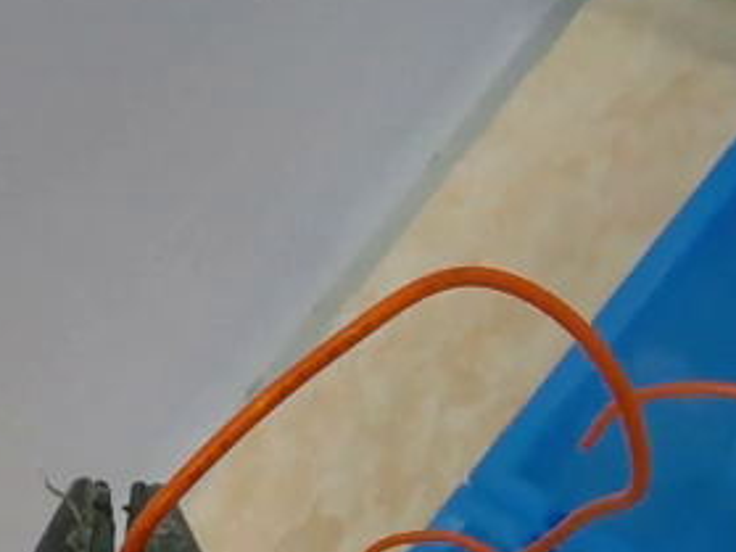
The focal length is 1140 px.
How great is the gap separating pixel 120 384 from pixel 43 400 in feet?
0.147

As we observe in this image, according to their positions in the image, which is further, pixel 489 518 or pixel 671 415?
pixel 671 415

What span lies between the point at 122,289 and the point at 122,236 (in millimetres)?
28

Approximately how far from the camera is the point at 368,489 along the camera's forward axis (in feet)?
1.804

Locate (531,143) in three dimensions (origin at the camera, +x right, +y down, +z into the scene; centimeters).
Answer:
(8.0, -6.7, 63.0)

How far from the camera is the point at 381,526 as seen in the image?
0.536 metres

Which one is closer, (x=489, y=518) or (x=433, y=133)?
(x=489, y=518)

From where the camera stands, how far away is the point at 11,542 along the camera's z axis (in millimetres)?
575

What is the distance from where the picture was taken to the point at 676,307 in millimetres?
418

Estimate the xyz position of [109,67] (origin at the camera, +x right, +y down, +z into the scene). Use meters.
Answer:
(-0.119, -0.096, 0.520)

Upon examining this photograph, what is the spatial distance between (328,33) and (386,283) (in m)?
0.133

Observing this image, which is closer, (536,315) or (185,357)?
(536,315)

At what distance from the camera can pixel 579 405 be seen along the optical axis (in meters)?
0.402

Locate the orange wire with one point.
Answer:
(465, 281)

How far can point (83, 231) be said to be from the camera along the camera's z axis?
54.0 centimetres

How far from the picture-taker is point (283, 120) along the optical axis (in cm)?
59.7

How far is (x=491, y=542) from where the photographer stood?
38.0 centimetres

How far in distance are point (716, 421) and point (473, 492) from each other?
12.0cm
